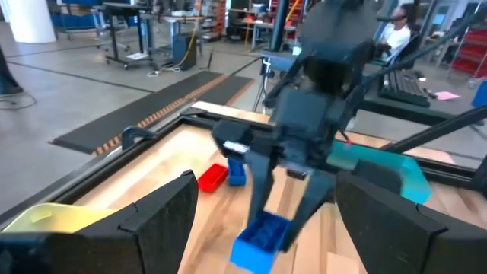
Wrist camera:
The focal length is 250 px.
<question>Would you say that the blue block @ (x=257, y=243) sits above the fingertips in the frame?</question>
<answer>nope</answer>
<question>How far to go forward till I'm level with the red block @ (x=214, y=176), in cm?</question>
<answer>31.9 centimeters</answer>
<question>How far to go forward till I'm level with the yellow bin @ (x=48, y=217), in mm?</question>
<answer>159 millimeters</answer>
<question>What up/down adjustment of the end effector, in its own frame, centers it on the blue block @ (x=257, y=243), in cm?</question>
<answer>8.7 centimeters down</answer>
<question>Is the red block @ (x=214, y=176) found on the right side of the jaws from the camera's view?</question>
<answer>nope</answer>
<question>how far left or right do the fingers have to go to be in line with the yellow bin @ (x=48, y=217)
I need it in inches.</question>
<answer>10.3 inches left</answer>
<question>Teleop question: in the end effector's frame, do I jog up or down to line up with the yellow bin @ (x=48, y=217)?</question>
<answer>down</answer>
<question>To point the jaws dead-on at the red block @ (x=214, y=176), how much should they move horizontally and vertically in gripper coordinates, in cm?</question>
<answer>7.1 centimeters left and 17.0 centimeters down</answer>
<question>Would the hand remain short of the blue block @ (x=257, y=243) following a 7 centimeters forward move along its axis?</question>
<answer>nope</answer>
